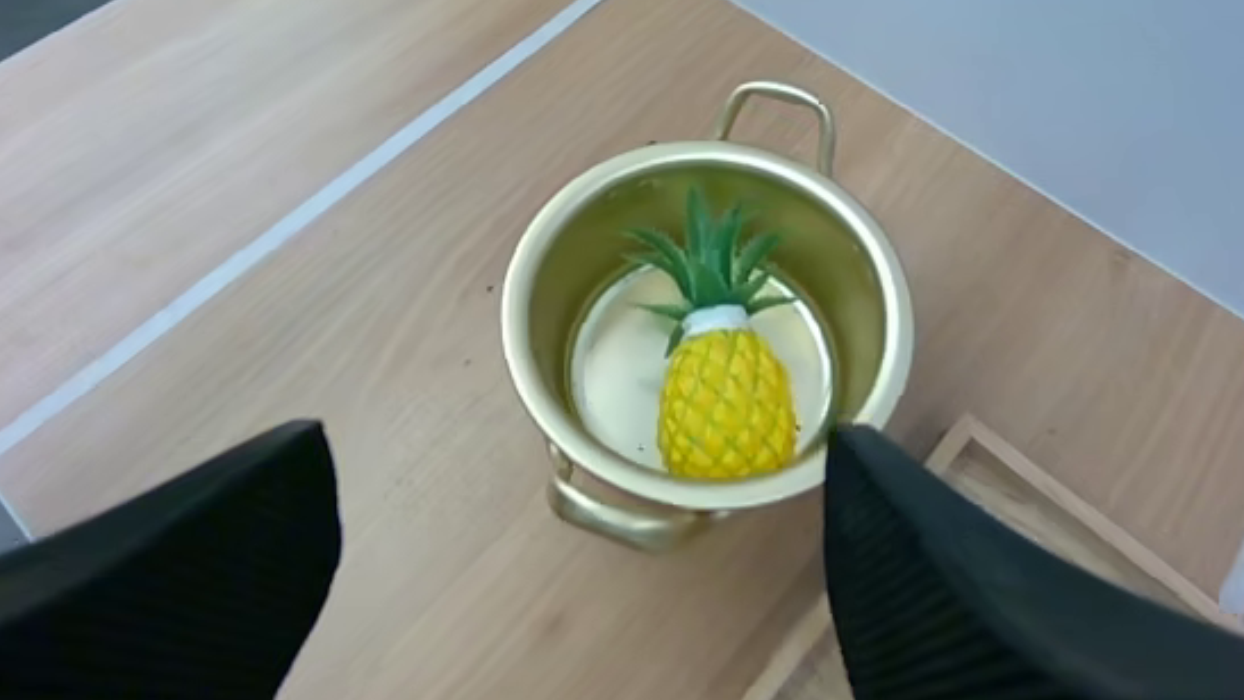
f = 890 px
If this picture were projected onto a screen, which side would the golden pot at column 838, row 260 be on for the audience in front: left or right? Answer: right
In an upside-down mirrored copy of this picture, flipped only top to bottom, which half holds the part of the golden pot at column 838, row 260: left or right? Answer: right
